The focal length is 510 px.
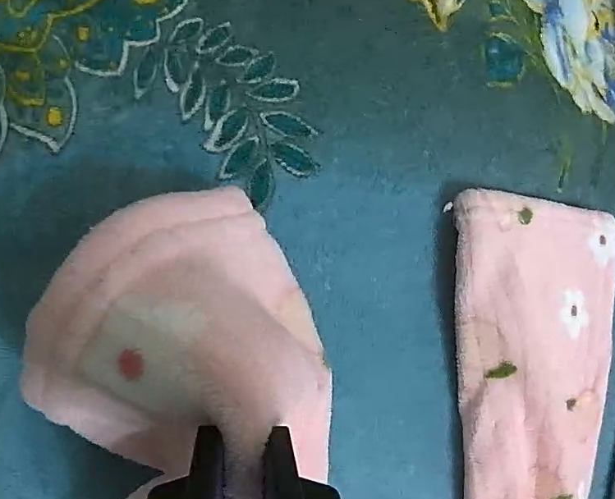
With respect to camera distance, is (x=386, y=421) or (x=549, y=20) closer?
(x=386, y=421)

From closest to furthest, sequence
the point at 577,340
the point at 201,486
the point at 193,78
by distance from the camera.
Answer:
the point at 201,486 < the point at 193,78 < the point at 577,340

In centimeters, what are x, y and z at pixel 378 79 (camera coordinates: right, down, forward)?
(4.1, -9.4, 26.7)

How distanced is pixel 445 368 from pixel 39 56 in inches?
10.23

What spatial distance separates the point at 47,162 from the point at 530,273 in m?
0.272

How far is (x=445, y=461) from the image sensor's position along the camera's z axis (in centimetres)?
26.4

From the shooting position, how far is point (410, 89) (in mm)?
276

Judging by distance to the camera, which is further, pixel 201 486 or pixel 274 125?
pixel 274 125

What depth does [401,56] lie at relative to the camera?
276mm

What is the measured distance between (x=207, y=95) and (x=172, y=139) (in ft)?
0.092

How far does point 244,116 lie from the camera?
232mm

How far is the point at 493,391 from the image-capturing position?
277 millimetres

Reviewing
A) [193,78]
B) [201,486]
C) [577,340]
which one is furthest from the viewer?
[577,340]

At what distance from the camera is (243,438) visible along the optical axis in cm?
12.4

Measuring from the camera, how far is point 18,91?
19.0 cm

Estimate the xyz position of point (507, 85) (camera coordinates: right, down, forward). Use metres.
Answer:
(0.136, -0.111, 0.311)

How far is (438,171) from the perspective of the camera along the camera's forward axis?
0.278 meters

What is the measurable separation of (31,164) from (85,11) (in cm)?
8.0

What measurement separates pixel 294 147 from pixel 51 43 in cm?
12.6

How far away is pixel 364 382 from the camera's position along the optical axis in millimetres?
246

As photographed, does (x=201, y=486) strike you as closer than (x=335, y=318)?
Yes

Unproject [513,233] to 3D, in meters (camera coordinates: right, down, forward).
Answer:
(0.124, -0.012, 0.287)

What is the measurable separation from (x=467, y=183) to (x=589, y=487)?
264 mm
